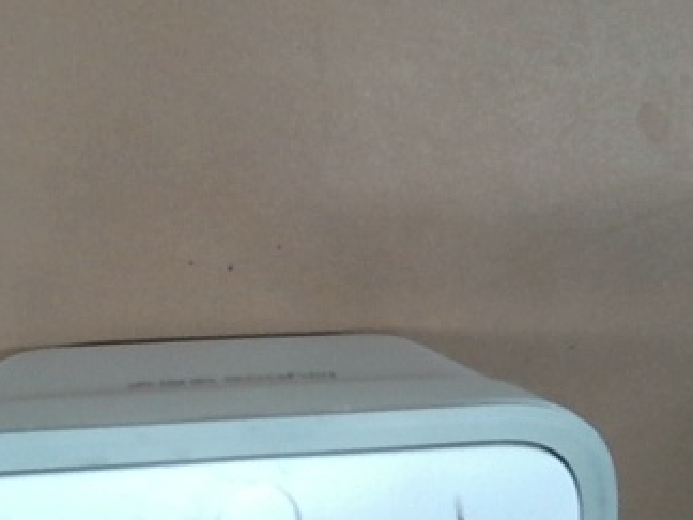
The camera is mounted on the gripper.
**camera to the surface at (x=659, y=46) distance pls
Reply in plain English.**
The distance from the camera to the surface at (x=659, y=46) is 29.0 cm.

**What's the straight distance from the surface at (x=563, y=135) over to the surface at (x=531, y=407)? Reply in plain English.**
The direct distance between the surface at (x=563, y=135) and the surface at (x=531, y=407) works out to 14.9 cm.

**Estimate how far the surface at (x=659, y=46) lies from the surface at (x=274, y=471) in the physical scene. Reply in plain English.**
From the surface at (x=274, y=471) to the surface at (x=659, y=46) it is 21.1 cm.

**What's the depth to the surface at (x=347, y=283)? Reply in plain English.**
The surface at (x=347, y=283) has a depth from the camera of 27.2 cm.

